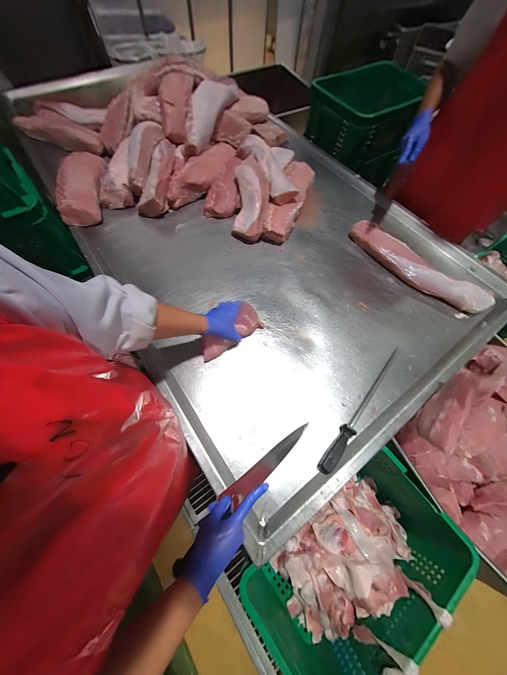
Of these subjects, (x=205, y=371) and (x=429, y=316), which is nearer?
(x=205, y=371)

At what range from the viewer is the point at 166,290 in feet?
2.500

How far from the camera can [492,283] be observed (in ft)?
2.617

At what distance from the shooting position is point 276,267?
81.2 centimetres

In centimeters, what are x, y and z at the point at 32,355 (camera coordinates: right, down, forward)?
(-19.8, 1.6, 19.9)

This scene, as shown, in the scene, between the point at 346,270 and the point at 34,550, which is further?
the point at 346,270

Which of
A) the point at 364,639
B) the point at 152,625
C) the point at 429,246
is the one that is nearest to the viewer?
the point at 152,625

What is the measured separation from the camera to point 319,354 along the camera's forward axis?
2.214 feet

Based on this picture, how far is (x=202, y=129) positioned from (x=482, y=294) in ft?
3.934

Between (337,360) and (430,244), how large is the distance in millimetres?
664

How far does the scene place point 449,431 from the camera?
1.667ft

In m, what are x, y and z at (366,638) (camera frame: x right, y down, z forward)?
(0.291, 0.774, 0.573)

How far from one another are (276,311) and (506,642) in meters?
2.099

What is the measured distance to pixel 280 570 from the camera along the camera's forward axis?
0.700m

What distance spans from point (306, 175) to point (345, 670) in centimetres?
163.3

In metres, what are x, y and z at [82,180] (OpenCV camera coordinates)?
(-0.663, -0.611, 0.867)

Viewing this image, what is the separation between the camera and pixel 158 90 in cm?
97.6

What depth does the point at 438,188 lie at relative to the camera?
2.891ft

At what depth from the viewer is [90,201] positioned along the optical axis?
0.834 meters

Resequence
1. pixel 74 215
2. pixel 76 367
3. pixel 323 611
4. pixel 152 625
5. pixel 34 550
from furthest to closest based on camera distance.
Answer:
pixel 74 215 > pixel 323 611 > pixel 152 625 > pixel 76 367 > pixel 34 550

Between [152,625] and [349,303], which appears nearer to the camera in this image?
[152,625]

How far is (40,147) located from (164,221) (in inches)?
31.44

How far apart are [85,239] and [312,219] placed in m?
0.866
